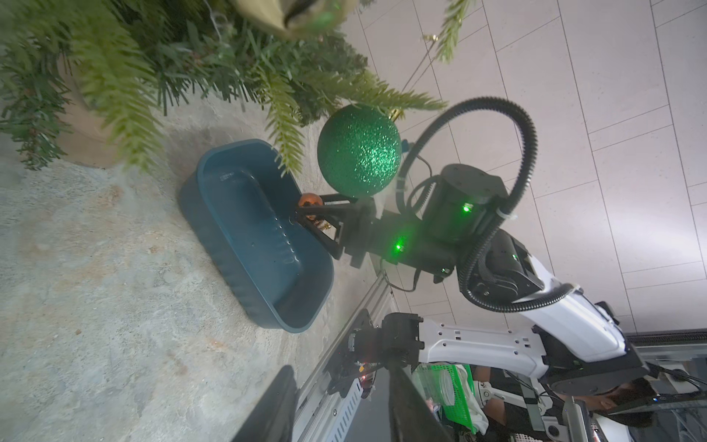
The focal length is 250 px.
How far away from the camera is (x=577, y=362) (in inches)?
14.08

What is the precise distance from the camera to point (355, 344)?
0.51 m

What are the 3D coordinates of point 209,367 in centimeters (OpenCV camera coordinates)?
(-15.3, 14.4, 28.1)

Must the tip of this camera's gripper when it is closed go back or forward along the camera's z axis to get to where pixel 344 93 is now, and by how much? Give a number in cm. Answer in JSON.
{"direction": "forward", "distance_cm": 6.2}

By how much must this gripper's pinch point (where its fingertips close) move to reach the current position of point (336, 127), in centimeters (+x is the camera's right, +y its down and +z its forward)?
(-0.5, -11.5, 6.7)

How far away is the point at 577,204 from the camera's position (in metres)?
0.57

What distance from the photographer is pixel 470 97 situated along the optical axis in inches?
23.57

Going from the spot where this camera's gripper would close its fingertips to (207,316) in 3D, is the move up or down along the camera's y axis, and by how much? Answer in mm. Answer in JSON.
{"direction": "down", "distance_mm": 43}

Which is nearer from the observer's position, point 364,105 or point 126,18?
point 126,18

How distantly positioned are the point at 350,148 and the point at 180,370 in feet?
0.89

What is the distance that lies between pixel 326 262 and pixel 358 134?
0.29 m

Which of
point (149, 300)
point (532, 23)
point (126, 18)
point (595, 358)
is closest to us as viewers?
point (126, 18)

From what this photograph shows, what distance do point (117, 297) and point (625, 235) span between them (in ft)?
2.96

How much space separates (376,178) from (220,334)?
0.26 m

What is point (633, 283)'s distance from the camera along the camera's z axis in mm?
568

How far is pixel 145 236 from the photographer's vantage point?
258mm

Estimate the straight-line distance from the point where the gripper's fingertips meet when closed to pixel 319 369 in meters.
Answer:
0.38

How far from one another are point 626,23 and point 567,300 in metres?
0.55

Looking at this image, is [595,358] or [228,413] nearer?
[228,413]

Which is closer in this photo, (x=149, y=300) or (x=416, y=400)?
(x=416, y=400)

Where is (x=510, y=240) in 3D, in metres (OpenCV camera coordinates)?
(0.213, 0.010, 0.313)

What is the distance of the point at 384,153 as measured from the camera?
167 mm

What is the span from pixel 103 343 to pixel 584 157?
0.85m

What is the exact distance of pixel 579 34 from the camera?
0.50 metres

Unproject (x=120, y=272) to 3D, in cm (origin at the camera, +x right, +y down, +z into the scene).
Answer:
(-21.1, 3.5, 23.3)

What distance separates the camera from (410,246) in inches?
12.06

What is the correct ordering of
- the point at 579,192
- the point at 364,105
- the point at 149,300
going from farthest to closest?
the point at 579,192 → the point at 149,300 → the point at 364,105
